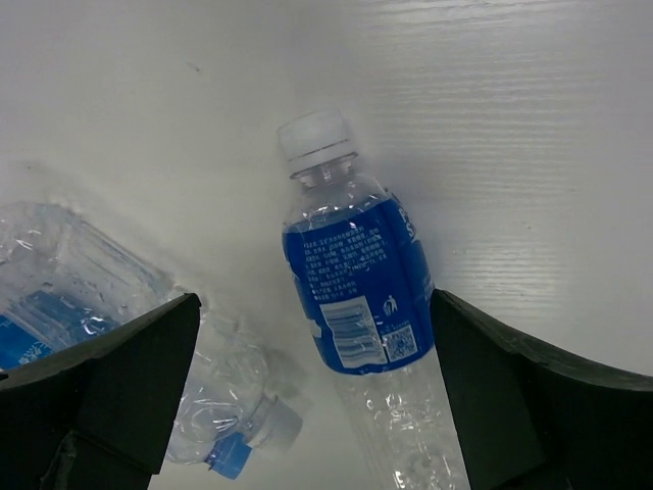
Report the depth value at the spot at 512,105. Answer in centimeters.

~18.4 centimeters

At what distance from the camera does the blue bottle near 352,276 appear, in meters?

~0.164 meters

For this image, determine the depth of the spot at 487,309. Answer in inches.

~8.8 inches

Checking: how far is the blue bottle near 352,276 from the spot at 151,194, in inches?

~5.5 inches

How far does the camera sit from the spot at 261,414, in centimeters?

~23.4 centimeters

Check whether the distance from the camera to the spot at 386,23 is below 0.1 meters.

no

